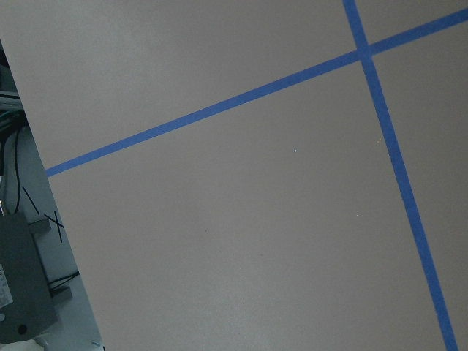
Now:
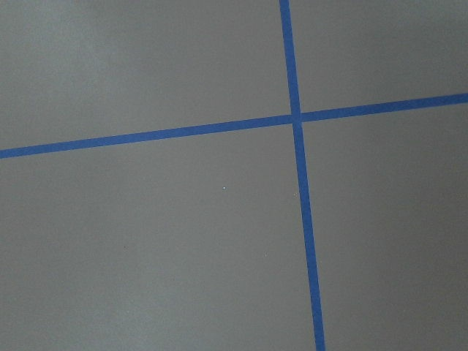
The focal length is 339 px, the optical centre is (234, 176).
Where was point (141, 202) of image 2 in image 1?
[212, 183]
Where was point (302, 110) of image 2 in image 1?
[369, 42]
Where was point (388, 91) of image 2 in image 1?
out of view
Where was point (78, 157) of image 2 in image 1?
[142, 150]
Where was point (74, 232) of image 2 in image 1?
[155, 224]
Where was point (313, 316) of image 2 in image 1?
[424, 272]
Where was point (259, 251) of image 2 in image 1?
[348, 211]
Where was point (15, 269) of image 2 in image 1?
[111, 268]
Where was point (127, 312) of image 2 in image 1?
[222, 294]
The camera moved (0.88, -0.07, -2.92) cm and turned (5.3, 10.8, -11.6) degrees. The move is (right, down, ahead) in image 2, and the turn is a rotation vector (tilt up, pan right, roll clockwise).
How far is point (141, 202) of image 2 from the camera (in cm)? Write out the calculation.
In image 1: (212, 183)
Lens distortion: small
Without the rotation = (212, 183) rotated by (-5.3, -10.8, 11.6) degrees = (142, 204)
Parallax in y = 204 - 202 = 2 px, too small to triangulate
Depth ≈ 39.5 cm
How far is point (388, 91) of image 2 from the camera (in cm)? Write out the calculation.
In image 1: out of view, so can't triangulate
Depth ≈ 36.0 cm
